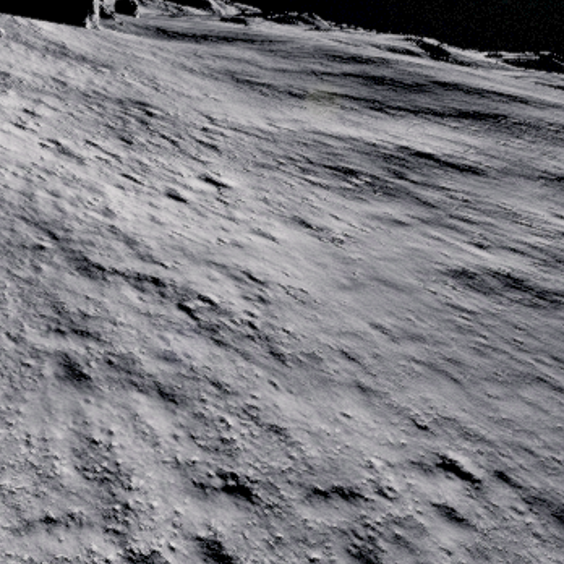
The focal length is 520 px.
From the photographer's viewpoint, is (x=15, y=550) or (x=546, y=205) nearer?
(x=15, y=550)

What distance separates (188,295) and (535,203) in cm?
2300

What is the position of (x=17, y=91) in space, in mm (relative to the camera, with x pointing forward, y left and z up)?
(25732, 14059, 10132)

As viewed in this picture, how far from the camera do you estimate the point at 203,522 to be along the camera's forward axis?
8.13 m

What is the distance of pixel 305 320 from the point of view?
1366cm

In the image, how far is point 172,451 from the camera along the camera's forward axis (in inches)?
356

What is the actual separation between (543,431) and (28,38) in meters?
46.4

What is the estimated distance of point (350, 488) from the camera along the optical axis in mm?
9383

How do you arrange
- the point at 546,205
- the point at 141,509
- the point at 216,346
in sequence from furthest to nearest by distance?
1. the point at 546,205
2. the point at 216,346
3. the point at 141,509

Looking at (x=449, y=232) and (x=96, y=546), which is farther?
(x=449, y=232)

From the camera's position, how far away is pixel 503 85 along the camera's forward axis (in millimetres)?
75493

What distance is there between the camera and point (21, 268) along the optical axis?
12079mm

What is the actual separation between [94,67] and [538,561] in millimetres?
41904

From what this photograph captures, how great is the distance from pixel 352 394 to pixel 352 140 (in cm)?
2736

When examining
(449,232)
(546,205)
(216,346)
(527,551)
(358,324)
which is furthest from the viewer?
(546,205)

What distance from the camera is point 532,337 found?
51.2 feet

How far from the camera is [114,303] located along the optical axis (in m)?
12.0

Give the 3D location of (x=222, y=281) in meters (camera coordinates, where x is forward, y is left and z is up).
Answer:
(14.31, 1.64, 0.12)

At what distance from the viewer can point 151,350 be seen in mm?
11025

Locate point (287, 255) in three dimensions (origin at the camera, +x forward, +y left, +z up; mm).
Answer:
(16911, -157, 978)

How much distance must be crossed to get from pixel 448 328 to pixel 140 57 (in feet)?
148

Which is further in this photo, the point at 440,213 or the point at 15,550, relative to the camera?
the point at 440,213

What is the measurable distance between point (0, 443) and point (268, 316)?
6679mm
